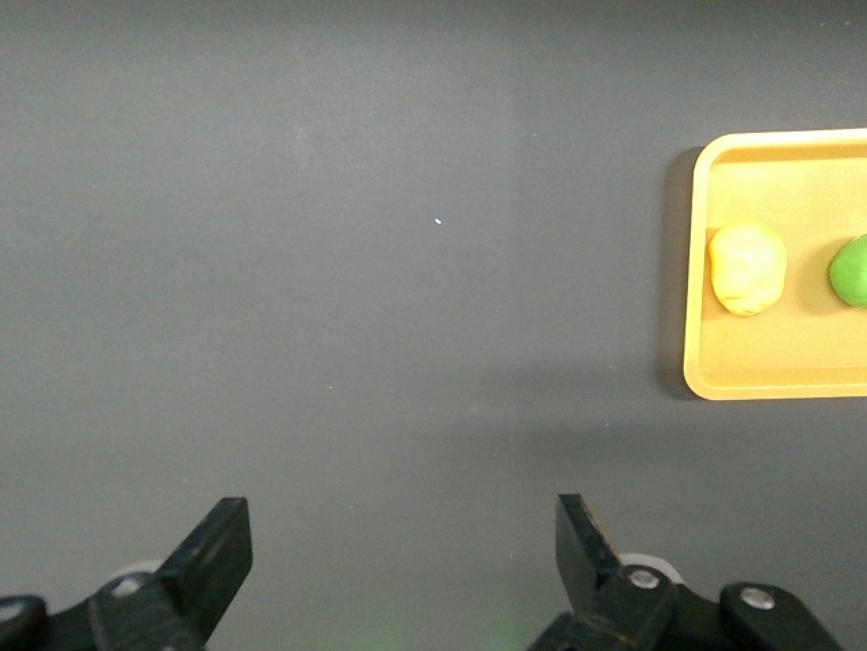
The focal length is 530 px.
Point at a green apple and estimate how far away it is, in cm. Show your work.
Pixel: (847, 271)
Edges: (848, 243), (848, 304)
Size in the image = 304 - 243 = 61 px
Real size ≈ 6.1 cm
Depth = focal length × real size / size in the image = 530 × 6.1 / 61 = 53.0 cm
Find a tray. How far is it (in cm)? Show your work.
Pixel: (799, 182)
Edges: (775, 133), (775, 398)
Size in the image = 398 - 133 = 265 px
Real size ≈ 26.3 cm
Depth = focal length × real size / size in the image = 530 × 26.3 / 265 = 52.6 cm
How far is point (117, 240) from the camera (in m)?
0.557
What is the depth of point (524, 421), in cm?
58.3
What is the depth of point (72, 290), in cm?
56.9
